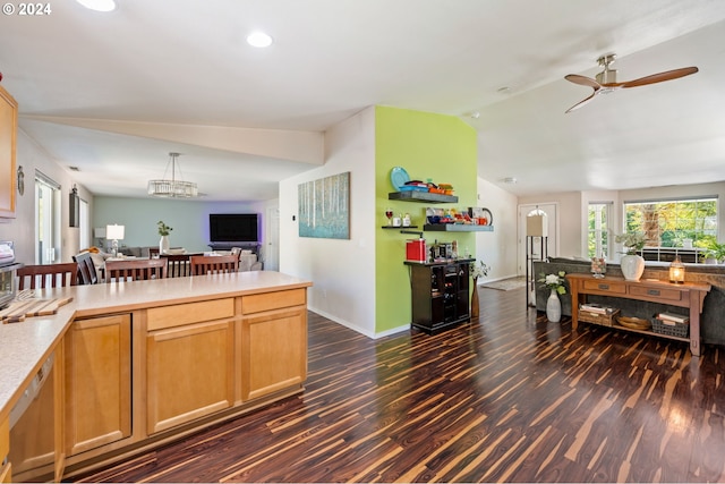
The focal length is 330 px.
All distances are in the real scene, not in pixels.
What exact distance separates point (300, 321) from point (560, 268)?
386cm

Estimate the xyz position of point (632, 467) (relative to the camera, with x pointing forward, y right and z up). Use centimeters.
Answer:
(174, 142, -119)

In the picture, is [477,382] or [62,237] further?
[62,237]

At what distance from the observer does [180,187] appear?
5336 mm

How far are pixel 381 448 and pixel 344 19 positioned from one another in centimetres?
263

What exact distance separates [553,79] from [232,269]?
157 inches

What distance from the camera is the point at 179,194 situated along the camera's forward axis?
539 cm

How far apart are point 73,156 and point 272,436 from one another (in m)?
4.95

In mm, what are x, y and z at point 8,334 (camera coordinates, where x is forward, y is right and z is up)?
(1362, -1463, -384)

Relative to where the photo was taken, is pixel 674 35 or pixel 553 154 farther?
pixel 553 154

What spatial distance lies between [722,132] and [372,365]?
18.9 feet

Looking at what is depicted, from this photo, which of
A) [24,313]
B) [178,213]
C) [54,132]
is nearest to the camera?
[24,313]

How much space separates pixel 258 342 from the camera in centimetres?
227

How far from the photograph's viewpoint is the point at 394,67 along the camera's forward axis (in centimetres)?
283

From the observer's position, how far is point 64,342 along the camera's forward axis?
163 centimetres

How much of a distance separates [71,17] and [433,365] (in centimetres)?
352

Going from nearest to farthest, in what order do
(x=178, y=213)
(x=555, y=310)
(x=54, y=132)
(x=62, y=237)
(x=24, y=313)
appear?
(x=24, y=313) < (x=54, y=132) < (x=555, y=310) < (x=62, y=237) < (x=178, y=213)

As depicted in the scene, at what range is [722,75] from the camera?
3.40m

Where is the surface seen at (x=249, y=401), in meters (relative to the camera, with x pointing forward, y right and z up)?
(2.26, -0.77, -1.09)

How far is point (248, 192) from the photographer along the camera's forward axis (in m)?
8.28

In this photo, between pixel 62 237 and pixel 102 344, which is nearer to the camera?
pixel 102 344

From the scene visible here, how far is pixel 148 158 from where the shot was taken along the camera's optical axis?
471 cm

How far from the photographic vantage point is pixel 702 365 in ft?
9.82
